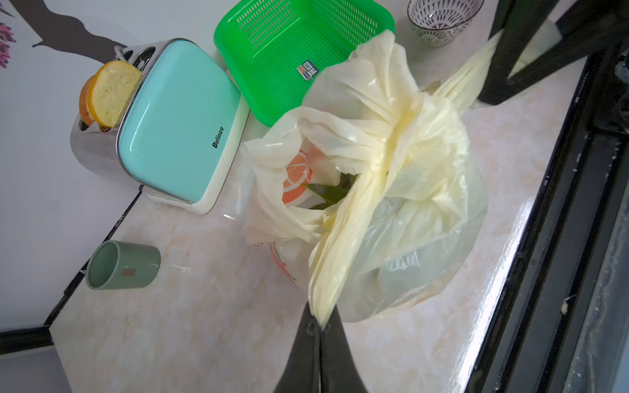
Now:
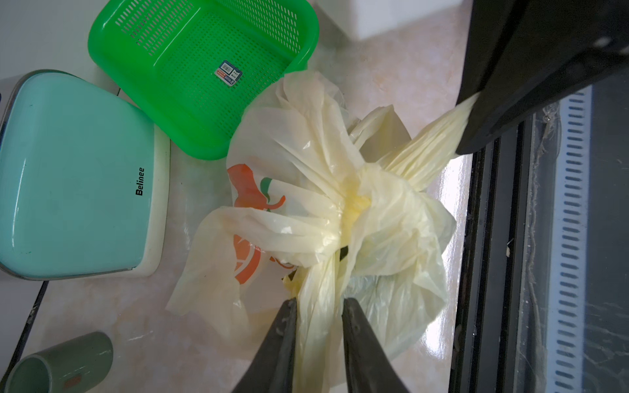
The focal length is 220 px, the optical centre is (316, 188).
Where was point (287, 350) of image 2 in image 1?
on the gripper
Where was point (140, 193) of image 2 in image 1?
[215, 145]
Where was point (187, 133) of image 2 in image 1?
[262, 105]
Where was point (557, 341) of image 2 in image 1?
out of view
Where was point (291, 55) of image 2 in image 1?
hidden
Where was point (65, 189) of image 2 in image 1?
[170, 122]
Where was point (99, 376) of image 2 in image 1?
[145, 280]
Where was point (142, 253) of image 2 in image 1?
[202, 193]
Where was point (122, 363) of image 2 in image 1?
[163, 278]
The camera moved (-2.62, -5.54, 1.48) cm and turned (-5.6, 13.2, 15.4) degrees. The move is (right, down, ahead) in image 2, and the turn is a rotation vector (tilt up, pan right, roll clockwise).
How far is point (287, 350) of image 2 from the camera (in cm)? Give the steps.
Match in image 1: it moves with the camera, so can't triangulate
Estimated depth ≈ 7.1 cm
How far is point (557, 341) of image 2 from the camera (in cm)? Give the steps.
Match in image 1: out of view, so can't triangulate
Estimated depth ≈ 27.4 cm
